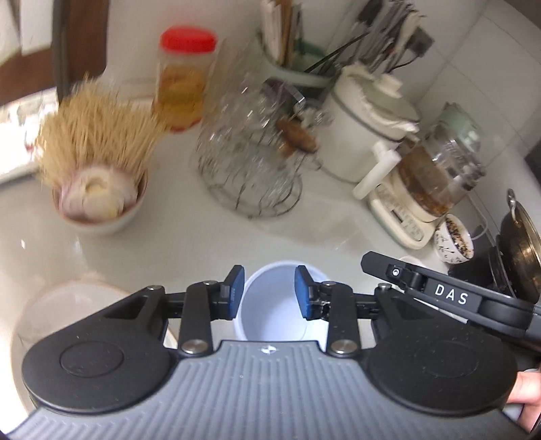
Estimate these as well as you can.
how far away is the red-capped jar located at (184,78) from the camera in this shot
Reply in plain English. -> Roughly 35.3 cm from the viewpoint.
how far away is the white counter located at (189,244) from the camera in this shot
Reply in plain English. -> Roughly 31.1 cm from the viewpoint.
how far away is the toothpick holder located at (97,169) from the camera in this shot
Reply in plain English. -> Roughly 20.4 cm from the viewpoint.
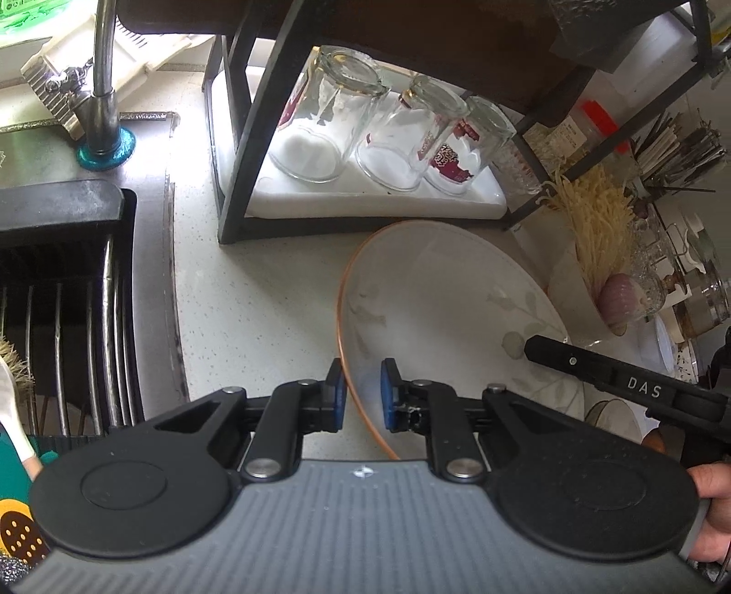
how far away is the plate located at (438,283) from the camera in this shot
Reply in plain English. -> Roughly 22.9 cm from the viewpoint.
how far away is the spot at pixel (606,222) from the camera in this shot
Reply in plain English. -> Roughly 23.9 cm from the viewpoint.
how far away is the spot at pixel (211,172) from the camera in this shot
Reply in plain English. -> Roughly 20.9 cm from the viewpoint.
